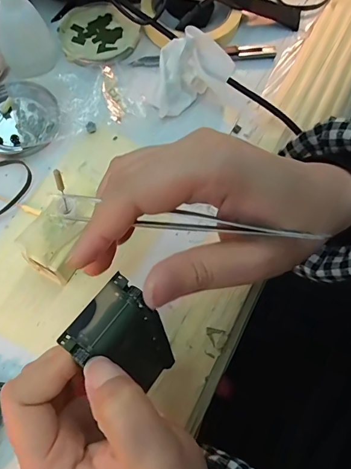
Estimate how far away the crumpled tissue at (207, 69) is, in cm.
31.4
